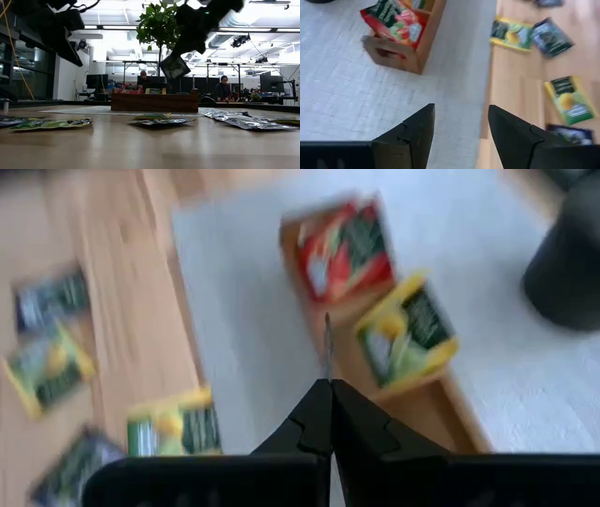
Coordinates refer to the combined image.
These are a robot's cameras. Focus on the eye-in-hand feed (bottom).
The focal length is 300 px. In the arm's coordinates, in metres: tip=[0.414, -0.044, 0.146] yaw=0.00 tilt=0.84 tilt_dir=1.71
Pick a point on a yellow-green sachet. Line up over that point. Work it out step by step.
Yellow-green sachet: at (407, 336)
Going straight down, the gripper lands at: (348, 445)
Offset right in the image ≈ 0.048 m
Offset up in the image ≈ 0.068 m
Image right, in the arm's axes = (cos(yaw), sin(yaw)) = (cos(0.00), sin(0.00)) = (1.000, 0.000)
Image up, in the arm's axes = (-sin(yaw), cos(yaw)) = (0.000, 1.000)
Move = offset right × image right + offset up × image up = 0.048 × (1.000, 0.000) + 0.068 × (0.000, 1.000) = (0.048, 0.068) m
New position = tip + move = (0.414, -0.044) + (0.048, 0.068) = (0.462, 0.024) m
Distance to move = √(0.048² + 0.068²) = 0.083 m
Lined up already (within 0.02 m)? 0.083 ≥ 0.02, so no
